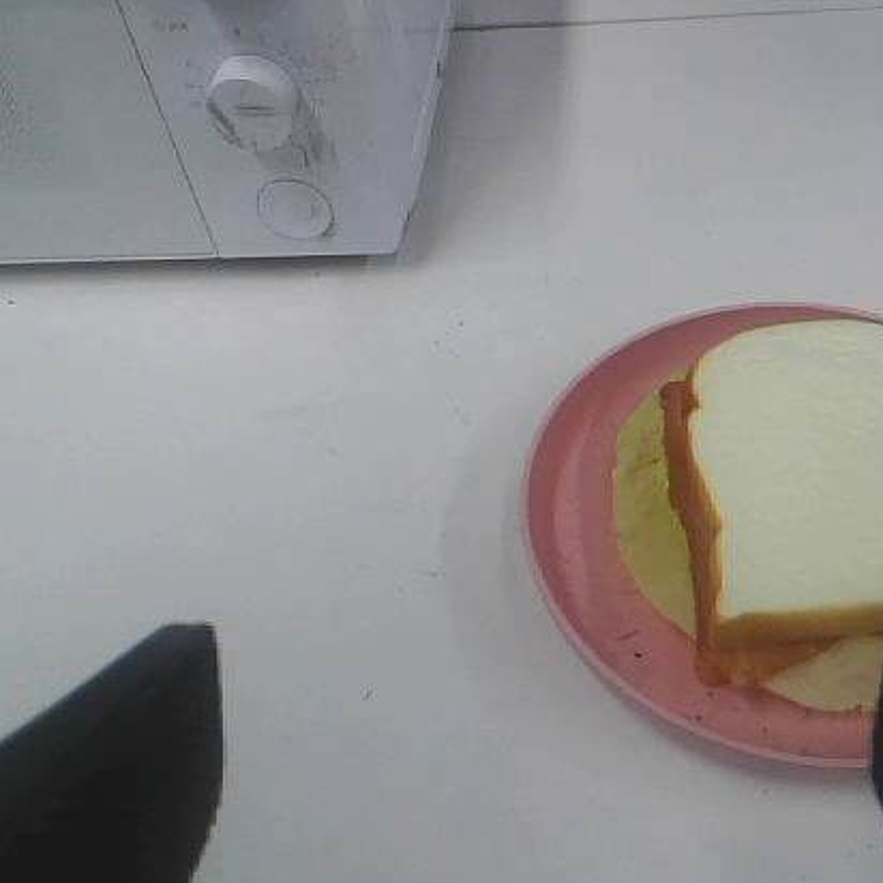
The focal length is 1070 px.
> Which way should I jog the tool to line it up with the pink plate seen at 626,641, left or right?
Pretty sure it's right.
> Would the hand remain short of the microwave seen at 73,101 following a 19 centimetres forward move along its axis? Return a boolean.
True
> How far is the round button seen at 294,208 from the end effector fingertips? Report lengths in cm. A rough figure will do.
I'd put it at 43 centimetres.
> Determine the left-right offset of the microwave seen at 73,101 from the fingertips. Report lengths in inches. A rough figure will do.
From here, 8 inches left.
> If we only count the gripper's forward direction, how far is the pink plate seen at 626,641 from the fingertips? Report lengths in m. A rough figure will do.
It's 0.24 metres.
